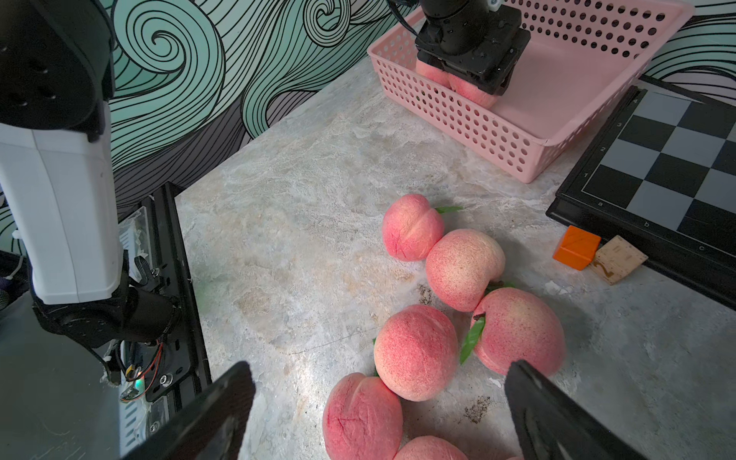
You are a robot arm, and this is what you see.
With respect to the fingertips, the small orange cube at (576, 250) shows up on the right side of the frame.
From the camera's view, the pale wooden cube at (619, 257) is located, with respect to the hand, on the right.
